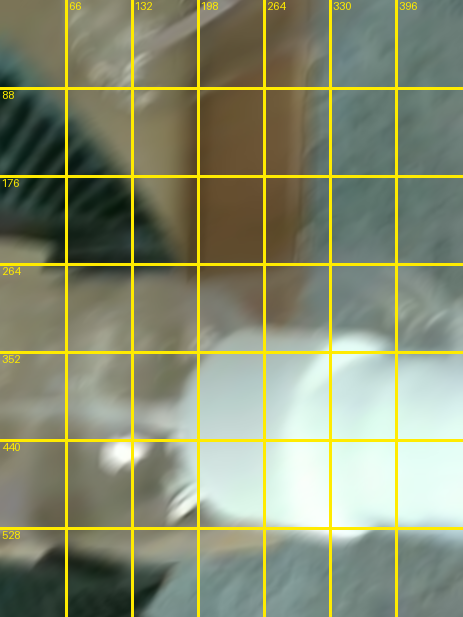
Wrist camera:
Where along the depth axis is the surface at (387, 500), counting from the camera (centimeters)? About 6.9 cm.
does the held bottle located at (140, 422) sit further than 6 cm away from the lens Yes.
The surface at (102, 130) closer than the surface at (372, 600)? Yes.
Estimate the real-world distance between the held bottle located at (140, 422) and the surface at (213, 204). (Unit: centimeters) About 12.2 cm.
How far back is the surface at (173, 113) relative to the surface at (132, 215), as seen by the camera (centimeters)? About 10.5 cm.
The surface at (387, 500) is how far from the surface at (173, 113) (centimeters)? About 16.2 cm.
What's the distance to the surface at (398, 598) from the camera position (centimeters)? About 24.3 cm.
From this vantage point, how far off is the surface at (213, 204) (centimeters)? About 20.7 cm.
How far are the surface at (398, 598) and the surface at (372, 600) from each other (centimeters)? About 1.1 cm.
